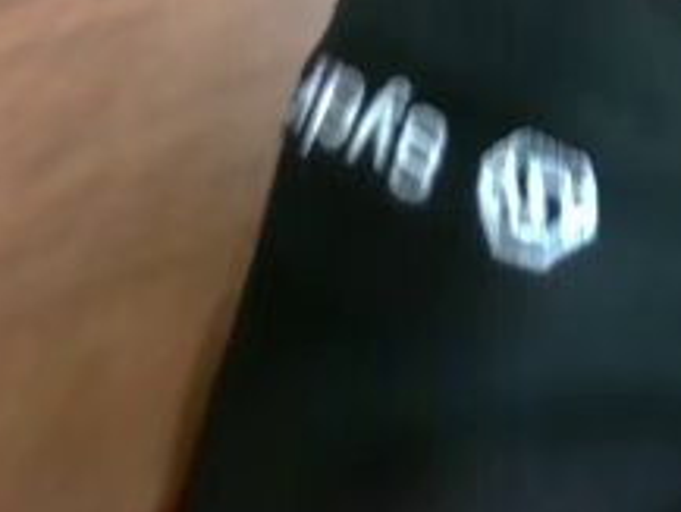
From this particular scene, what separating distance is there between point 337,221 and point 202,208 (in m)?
0.02

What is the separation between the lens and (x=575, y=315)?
0.15 metres

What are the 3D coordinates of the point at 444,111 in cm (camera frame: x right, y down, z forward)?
(1.6, -2.2, 15.2)

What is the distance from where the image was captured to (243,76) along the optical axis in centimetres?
16.2

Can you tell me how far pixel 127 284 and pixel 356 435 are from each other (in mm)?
42

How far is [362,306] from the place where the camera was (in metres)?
0.16

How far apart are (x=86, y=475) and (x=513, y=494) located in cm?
6.6

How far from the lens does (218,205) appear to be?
6.42 inches

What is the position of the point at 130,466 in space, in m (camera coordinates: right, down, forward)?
(-0.032, 0.033, 0.166)

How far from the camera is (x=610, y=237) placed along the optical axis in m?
0.15

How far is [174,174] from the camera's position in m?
0.16

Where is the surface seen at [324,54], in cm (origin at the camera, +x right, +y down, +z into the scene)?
(-0.2, -3.0, 15.6)

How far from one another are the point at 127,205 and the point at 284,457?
45mm

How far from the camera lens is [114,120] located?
16.4cm

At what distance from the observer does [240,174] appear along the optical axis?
16.2 cm

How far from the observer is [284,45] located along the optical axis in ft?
0.53
